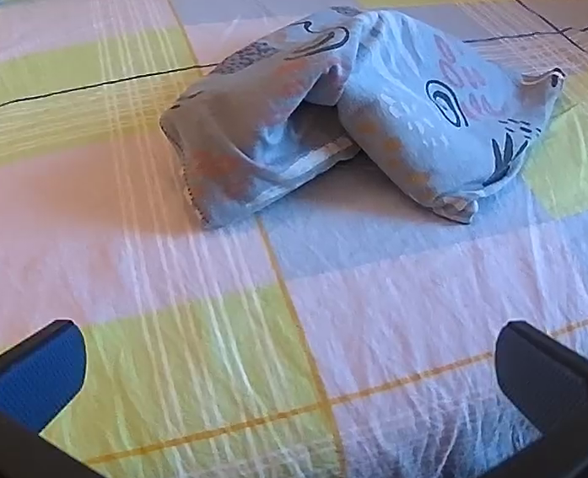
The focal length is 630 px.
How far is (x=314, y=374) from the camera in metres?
0.291

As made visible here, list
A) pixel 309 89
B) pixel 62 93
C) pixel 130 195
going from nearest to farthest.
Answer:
pixel 309 89 → pixel 130 195 → pixel 62 93

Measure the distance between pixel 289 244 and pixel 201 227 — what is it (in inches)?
1.94

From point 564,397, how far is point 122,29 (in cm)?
48.4

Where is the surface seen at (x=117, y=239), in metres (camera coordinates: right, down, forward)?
(-0.096, 0.001, 0.333)

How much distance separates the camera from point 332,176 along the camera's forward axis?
367 millimetres

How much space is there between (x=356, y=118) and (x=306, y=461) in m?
0.178

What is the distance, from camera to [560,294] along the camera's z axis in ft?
1.070

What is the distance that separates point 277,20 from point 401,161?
23.9cm

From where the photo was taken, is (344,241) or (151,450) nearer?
(151,450)

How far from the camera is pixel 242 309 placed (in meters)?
0.308

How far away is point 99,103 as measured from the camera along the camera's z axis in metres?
0.421

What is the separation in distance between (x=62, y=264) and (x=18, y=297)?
30 millimetres

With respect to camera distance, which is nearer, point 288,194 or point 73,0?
point 288,194

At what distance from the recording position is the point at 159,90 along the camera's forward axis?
43.1cm

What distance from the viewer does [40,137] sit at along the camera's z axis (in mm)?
395

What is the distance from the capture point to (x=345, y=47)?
0.313 meters

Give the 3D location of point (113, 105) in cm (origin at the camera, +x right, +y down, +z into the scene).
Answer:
(-12.6, -9.2, 41.9)

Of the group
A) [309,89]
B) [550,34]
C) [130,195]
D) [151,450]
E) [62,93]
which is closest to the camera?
[151,450]

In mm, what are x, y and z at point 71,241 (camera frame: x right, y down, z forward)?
(-123, 3, 333)

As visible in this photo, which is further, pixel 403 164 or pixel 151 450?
pixel 403 164

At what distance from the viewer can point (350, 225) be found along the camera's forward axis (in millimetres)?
346

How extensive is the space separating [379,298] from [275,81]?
122 millimetres
